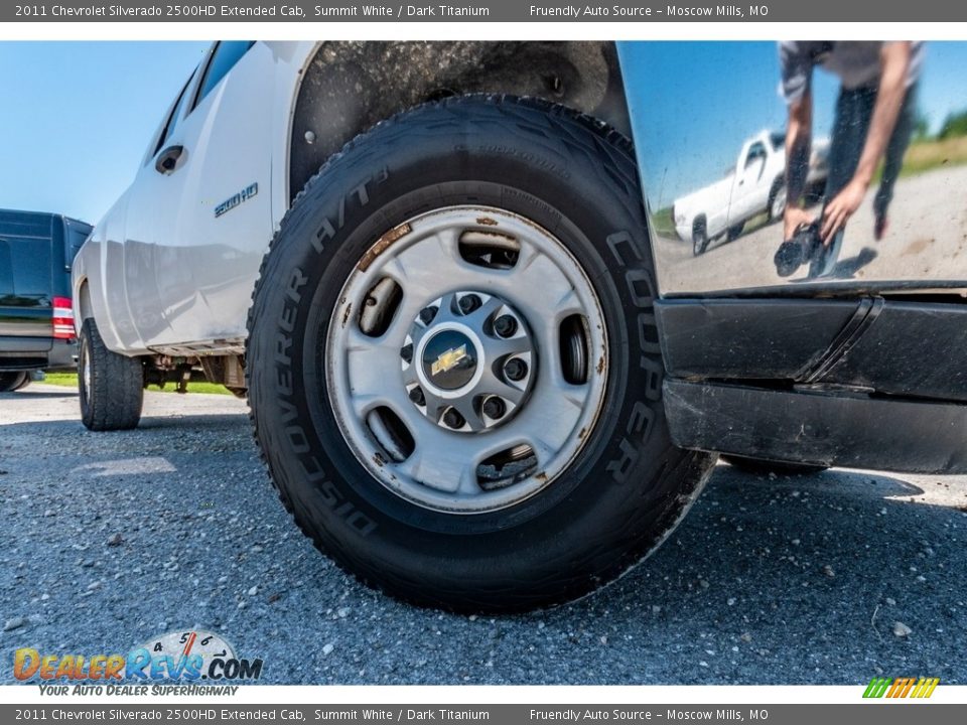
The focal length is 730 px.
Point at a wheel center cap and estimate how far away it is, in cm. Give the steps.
Location: (449, 359)
Opposite edges: (447, 390), (453, 329)
Size in the image = sqrt((453 - 447)^2 + (390 - 329)^2) = 61 px
Physical size: about 9.0 cm
Depth = focal length * physical size / size in the image = 730 * 9.0 / 61 = 107.7 cm
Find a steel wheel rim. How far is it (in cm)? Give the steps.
Location: (475, 336)
Opposite edges: (454, 512), (478, 206)
Size in the image = sqrt((478 - 454)^2 + (512 - 206)^2) = 307 px
Physical size: about 46.0 cm
Depth = focal length * physical size / size in the image = 730 * 46.0 / 307 = 109.4 cm
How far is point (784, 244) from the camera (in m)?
0.868
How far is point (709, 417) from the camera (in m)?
0.914
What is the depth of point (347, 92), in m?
1.388
